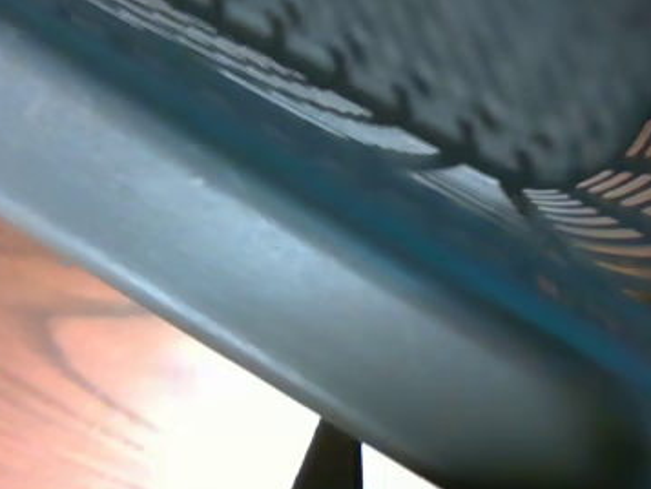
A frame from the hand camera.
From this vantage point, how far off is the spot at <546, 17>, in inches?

10.3 inches

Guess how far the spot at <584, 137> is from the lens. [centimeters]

25.9 centimeters

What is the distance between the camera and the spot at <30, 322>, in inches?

15.0 inches

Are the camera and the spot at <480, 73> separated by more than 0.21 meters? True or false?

true

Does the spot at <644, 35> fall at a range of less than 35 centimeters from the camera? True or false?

true

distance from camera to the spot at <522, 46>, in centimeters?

26.4 centimeters

